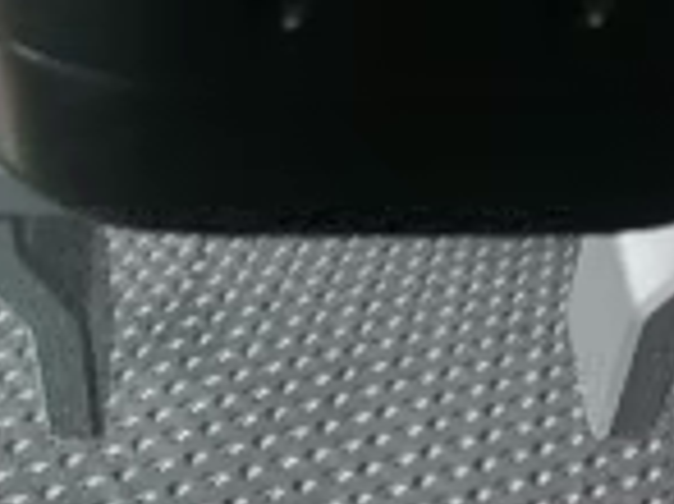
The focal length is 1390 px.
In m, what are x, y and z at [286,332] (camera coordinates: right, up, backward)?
(-0.021, -0.033, -0.576)

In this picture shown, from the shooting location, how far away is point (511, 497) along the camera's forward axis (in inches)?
19.54

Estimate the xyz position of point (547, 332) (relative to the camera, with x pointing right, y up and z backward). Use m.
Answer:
(0.091, -0.035, -0.611)

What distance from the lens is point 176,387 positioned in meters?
0.53

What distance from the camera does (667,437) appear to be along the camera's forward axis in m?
0.55

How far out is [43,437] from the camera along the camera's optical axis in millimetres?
482

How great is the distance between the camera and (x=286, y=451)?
49.9 cm

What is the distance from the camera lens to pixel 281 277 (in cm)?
61.9

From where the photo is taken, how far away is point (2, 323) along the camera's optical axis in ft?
1.80

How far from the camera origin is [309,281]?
62.0 cm

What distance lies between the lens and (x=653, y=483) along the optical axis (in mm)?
519
